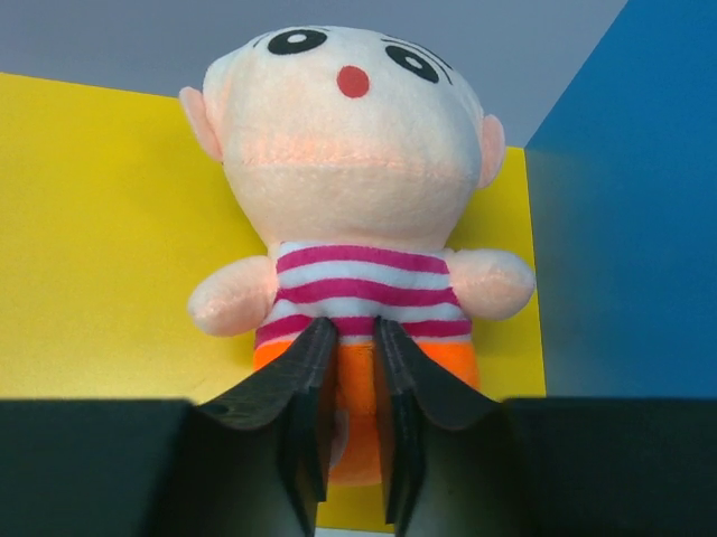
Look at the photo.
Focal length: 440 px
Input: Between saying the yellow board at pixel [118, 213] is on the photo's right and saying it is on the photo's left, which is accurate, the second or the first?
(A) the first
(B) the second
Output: (B) the second
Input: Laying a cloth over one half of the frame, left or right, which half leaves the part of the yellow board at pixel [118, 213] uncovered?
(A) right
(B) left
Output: (A) right
